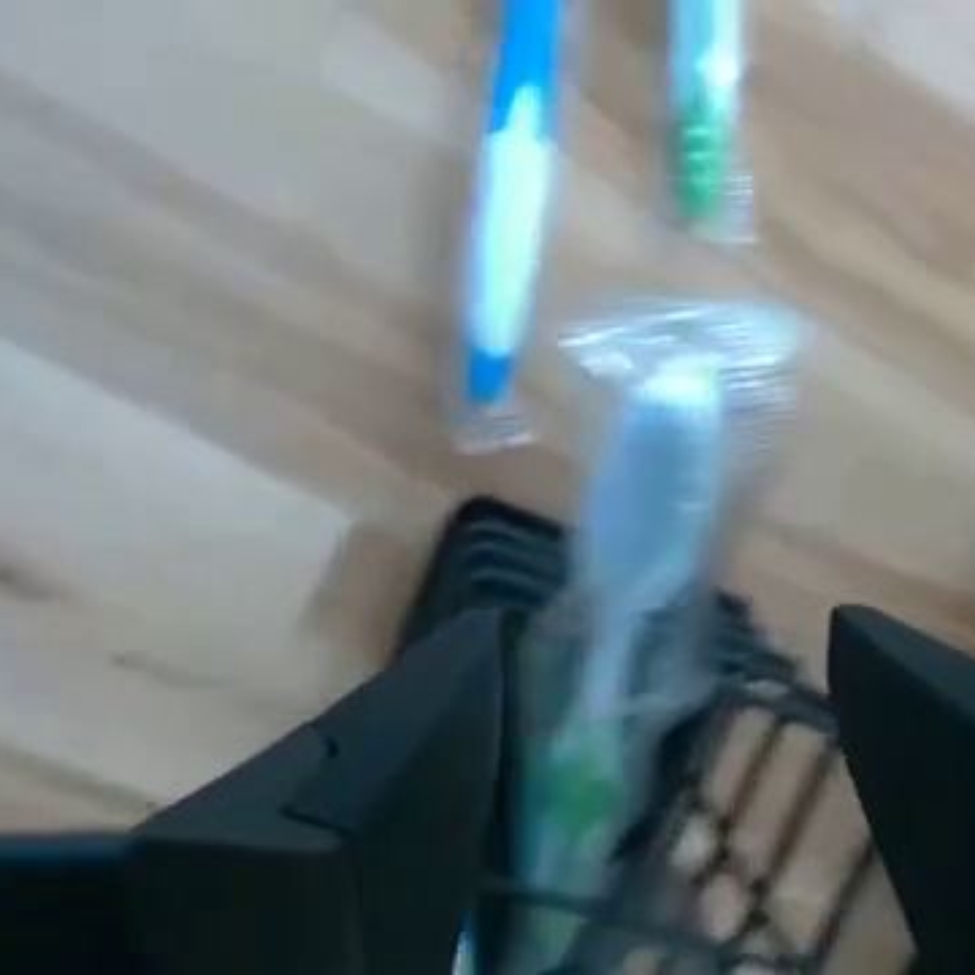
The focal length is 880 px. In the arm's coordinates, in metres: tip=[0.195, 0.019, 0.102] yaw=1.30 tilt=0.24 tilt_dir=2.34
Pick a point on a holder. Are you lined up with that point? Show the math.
Holder: at (502, 553)
Where the gripper would land: (582, 492)
Error right in the image ≈ -0.020 m
Error up in the image ≈ -0.013 m
Image right, in the arm's axes = (cos(yaw), sin(yaw)) = (cos(1.30), sin(1.30)) = (0.267, 0.964)
Image up, in the arm's axes = (-sin(yaw), cos(yaw)) = (-0.964, 0.267)
Move = error right × image right + error up × image up = -0.020 × (0.267, 0.964) + (-0.013) × (-0.964, 0.267) = (0.007, -0.023) m
Target = tip + move = (0.195, 0.019) + (0.007, -0.023) = (0.202, -0.004) m
Distance to move = √(0.007² + (-0.023)²) = 0.024 m
Lined up (within 0.02 m)? 0.024 ≥ 0.02, so no
